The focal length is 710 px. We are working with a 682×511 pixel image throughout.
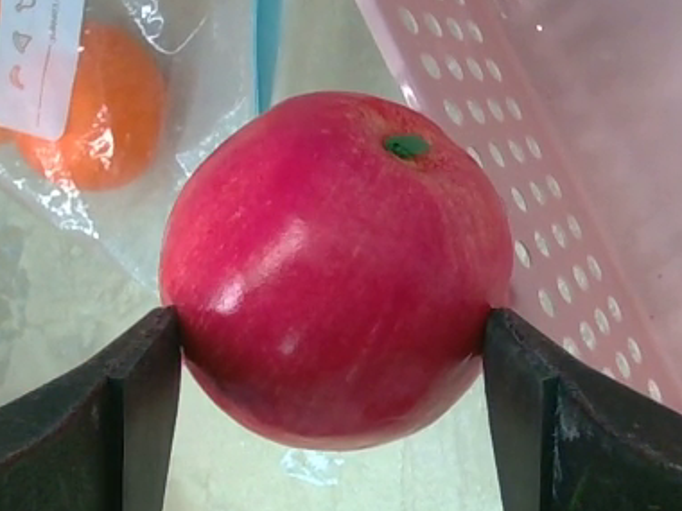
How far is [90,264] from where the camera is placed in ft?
1.31

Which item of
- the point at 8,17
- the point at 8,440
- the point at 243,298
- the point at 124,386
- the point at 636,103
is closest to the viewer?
the point at 8,440

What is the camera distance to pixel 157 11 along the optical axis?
0.30m

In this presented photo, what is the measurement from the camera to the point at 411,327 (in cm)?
12.7

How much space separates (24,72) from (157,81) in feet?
0.18

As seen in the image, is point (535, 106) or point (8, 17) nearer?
point (535, 106)

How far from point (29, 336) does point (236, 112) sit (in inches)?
8.81

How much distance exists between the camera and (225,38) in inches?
12.66

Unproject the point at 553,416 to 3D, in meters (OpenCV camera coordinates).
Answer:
(0.030, 0.023, 0.101)

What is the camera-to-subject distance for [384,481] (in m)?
0.32

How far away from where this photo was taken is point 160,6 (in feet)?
1.00

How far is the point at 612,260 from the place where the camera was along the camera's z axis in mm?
245

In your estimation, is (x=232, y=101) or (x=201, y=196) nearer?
(x=201, y=196)

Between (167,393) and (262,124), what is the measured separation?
2.18 inches

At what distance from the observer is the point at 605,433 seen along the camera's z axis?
83 mm

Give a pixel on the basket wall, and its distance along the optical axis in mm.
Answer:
(472, 79), 218 mm

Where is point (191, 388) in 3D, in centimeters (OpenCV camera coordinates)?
(-7.9, 7.0, 37.4)

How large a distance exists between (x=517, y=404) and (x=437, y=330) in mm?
20
